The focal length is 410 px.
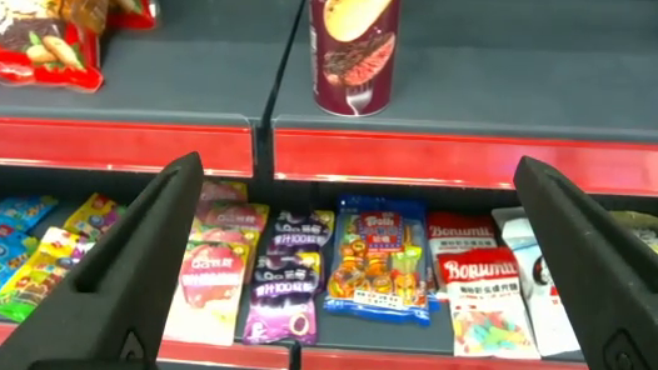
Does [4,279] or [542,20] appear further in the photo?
[4,279]

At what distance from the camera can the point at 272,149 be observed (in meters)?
0.321

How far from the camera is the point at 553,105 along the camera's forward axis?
334 millimetres

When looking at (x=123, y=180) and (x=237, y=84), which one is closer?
(x=237, y=84)

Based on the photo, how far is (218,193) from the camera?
76.9cm

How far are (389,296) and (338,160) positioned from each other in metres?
0.365

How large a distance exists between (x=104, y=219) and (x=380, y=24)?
0.679 m

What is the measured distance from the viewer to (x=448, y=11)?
18.91 inches

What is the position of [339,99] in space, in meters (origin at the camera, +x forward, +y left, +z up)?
(0.309, -0.008, 0.064)

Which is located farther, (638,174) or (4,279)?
(4,279)

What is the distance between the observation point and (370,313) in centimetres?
60.7

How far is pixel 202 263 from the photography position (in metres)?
0.655

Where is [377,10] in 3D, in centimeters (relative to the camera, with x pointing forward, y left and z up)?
(26.6, -3.2, 11.3)

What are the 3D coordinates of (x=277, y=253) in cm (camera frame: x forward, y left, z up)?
(68.0, 8.5, -11.4)

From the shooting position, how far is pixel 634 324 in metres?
0.080

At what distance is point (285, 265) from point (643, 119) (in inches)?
20.00

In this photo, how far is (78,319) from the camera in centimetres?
7.3

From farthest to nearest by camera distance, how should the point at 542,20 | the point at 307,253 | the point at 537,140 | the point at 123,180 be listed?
the point at 123,180, the point at 307,253, the point at 542,20, the point at 537,140

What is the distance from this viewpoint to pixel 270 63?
386mm

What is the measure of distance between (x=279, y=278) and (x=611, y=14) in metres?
0.567

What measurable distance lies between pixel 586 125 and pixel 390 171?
0.155 metres

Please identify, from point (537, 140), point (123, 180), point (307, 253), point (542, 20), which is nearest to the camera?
point (537, 140)

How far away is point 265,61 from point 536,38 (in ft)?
0.934
